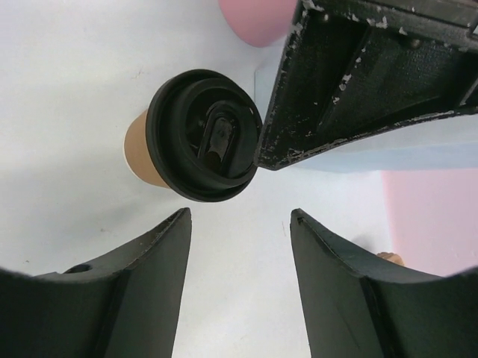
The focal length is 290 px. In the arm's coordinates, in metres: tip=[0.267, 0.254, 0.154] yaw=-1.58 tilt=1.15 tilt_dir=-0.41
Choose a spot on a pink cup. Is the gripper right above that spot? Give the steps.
Pink cup: at (259, 22)
Where the gripper would land: (137, 214)
Error right in the picture ~ 0.111 m
Error up in the picture ~ 0.208 m
Picture right, in the arm's axes = (cos(yaw), sin(yaw)) = (cos(-1.58), sin(-1.58)) = (-0.009, -1.000)
Picture up, in the arm's axes = (-sin(yaw), cos(yaw)) = (1.000, -0.009)
Move = error right * picture right + error up * picture up = 0.111 * (-0.009, -1.000) + 0.208 * (1.000, -0.009) = (0.207, -0.113) m
New position = tip + move = (0.267, 0.254) + (0.207, -0.113) = (0.474, 0.141) m
Distance to move = sqrt(0.207**2 + (-0.113)**2) = 0.236 m
Lined up (within 0.02 m)? 0.236 >= 0.02, so no
